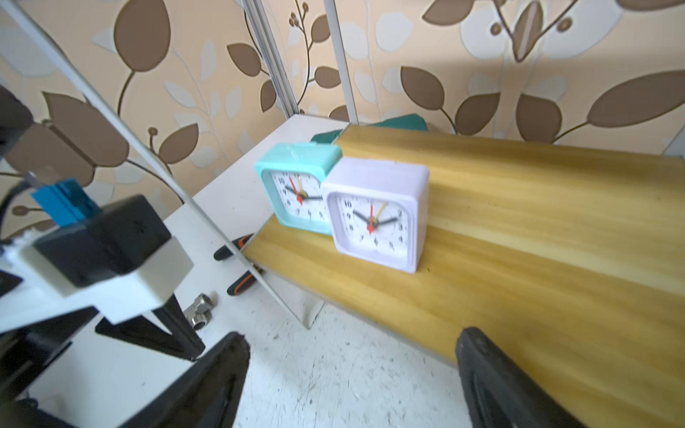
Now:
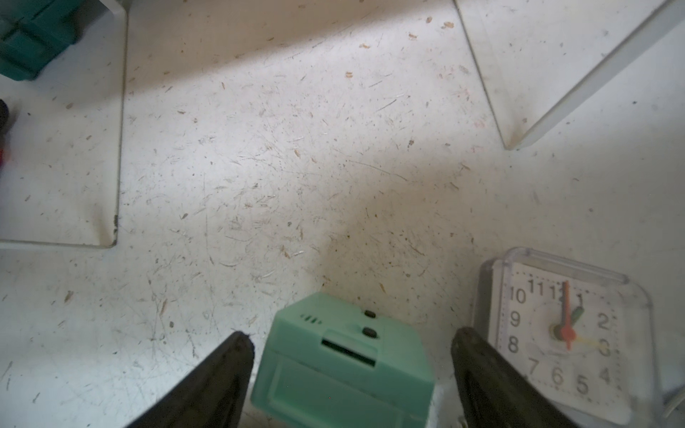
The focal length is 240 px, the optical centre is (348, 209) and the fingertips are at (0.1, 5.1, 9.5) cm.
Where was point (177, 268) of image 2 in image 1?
[330, 371]
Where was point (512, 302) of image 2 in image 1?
out of view
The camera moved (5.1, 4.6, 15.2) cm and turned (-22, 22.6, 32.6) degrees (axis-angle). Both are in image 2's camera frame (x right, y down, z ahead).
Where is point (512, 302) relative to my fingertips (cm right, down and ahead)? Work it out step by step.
In image 1: out of view, so can't triangulate
Depth ≈ 13.3 cm
Right of the camera ≈ 9.1 cm
Down from the camera ≈ 4.8 cm
Offset = (right, down, depth) - fingertips = (9.1, 4.8, 13.3) - (0.1, 5.1, 9.5) = (9.0, -0.3, 3.8) cm
Would closing now pinch that exact spot? no
